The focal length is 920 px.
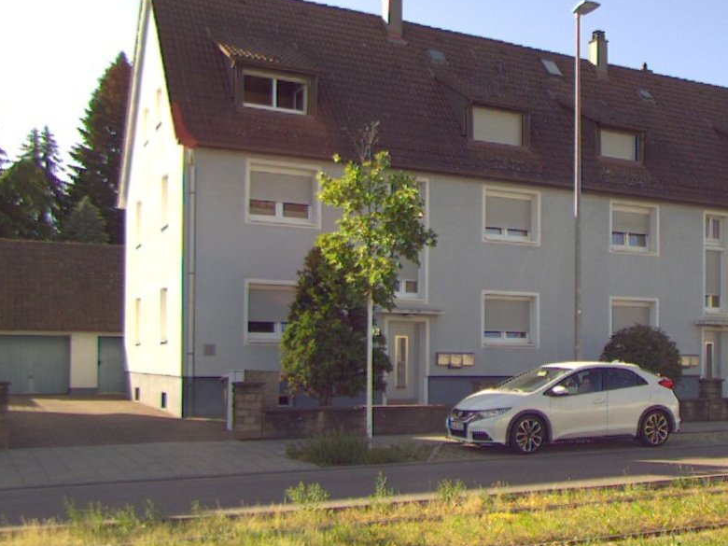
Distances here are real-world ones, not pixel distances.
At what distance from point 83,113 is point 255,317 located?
48309mm

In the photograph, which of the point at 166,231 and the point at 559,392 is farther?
the point at 166,231

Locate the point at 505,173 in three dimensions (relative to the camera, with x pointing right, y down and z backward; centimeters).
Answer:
(396, -267, -2538)

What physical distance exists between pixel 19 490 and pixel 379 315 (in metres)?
13.9

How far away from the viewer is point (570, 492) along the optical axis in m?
9.04

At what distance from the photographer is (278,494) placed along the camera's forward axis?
32.7 ft

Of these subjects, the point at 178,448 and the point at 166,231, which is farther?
the point at 166,231

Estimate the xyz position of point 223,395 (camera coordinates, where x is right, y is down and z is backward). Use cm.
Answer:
(-266, 230, -1835)

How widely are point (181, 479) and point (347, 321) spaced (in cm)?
958

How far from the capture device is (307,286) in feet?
66.9

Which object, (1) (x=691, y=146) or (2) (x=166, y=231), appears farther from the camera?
(1) (x=691, y=146)

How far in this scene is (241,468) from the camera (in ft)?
41.7

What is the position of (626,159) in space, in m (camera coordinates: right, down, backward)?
(8.21, -3.46, -28.11)

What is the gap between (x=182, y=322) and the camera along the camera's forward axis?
2229 cm

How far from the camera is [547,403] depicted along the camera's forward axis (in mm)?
14649

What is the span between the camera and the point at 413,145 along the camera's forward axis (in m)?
24.9

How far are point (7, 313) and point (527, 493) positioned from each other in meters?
27.5

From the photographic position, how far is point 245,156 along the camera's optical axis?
75.9ft

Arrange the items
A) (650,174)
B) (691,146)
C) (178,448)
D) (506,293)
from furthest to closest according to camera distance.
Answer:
(691,146)
(650,174)
(506,293)
(178,448)

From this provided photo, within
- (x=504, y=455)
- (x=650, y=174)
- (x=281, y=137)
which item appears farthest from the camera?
(x=650, y=174)

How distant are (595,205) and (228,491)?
1897cm

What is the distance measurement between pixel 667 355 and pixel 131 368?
16035 mm

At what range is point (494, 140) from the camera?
86.6 feet
